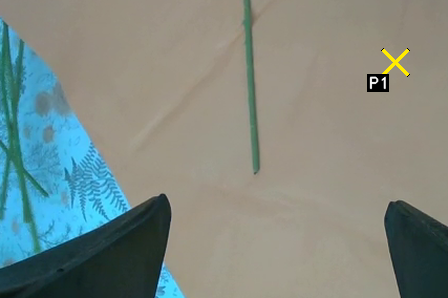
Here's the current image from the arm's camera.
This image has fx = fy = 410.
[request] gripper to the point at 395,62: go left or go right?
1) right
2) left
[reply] 1) right
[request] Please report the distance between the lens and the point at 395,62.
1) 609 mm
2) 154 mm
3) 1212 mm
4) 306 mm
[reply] 4) 306 mm
